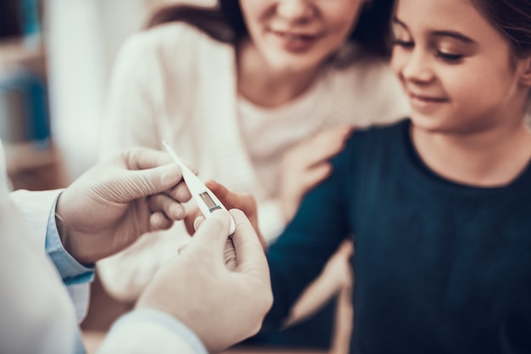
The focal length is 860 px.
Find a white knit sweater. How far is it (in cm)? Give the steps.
Position in the image: (220, 127)
Opposite edges: (101, 155), (388, 71)
Size in the image = √((388 - 101)² + (155 - 71)²) = 299 px
True size ≈ 44.1 cm
Depth = focal length × true size / size in the image = 860 × 44.1 / 299 = 126.8 cm
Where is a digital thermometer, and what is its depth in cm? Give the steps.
Position in the image: (198, 189)
Opposite edges: (162, 141), (232, 233)
Size in the image = √((232 - 162)² + (233 - 141)²) = 116 px
True size ≈ 11.7 cm
Depth = focal length × true size / size in the image = 860 × 11.7 / 116 = 86.7 cm
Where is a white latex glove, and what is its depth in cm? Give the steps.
Position in the image: (120, 202)
Opposite edges: (61, 238), (180, 168)
Size in the image = √((180 - 61)² + (238 - 168)²) = 138 px
True size ≈ 14.4 cm
Depth = focal length × true size / size in the image = 860 × 14.4 / 138 = 89.7 cm
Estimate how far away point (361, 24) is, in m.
1.27
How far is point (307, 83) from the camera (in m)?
1.39
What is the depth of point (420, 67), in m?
0.98
